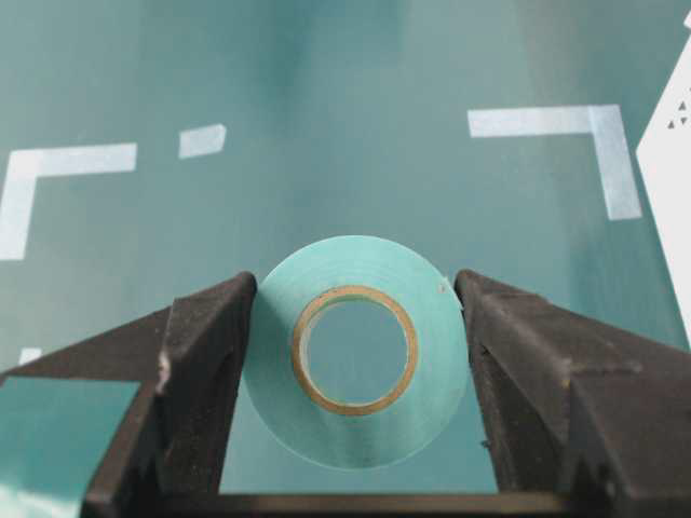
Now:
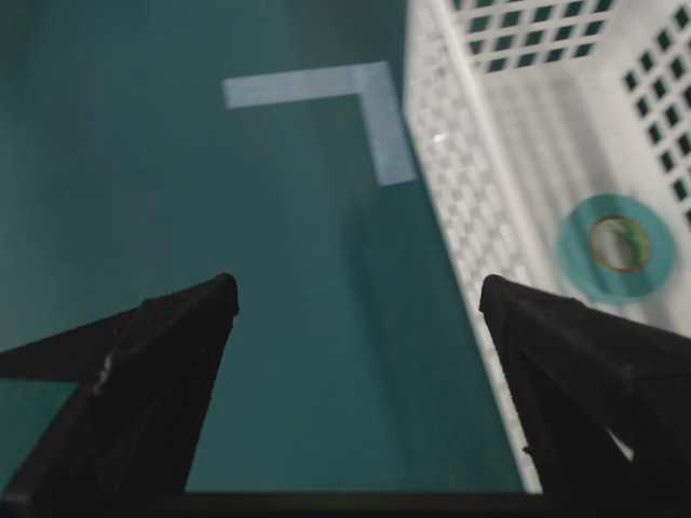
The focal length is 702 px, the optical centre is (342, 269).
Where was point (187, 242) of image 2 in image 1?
[429, 253]
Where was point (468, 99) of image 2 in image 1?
out of view
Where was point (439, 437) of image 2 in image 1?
hidden
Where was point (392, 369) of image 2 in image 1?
hidden
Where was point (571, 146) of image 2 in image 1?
out of view
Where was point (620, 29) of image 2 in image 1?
out of view
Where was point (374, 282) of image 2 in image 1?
[598, 308]
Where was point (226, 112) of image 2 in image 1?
[468, 140]
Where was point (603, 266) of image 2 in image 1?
out of view
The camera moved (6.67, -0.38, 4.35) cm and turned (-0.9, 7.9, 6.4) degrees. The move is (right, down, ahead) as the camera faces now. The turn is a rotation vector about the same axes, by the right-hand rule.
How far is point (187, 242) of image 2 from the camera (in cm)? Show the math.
Match in image 1: (429, 253)
Lens distortion: small
Corrected for the turn = (429, 253) rotated by (0.9, -7.9, -6.4) degrees = (329, 238)
Parallax in x = 329 - 187 = 142 px
Pixels from centre = 329 - 342 = -13 px
Depth = (focal length * move right - pixels from centre * move ahead) / parallax = (702 * 6.67 - (-13) * 4.35) / 142 = (4682.34 - (-56.55)) / 142 = 4738.89 / 142 = 33.4 cm
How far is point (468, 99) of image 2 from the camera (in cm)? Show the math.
Match in image 1: out of view, so can't triangulate
Depth ≈ 22.3 cm
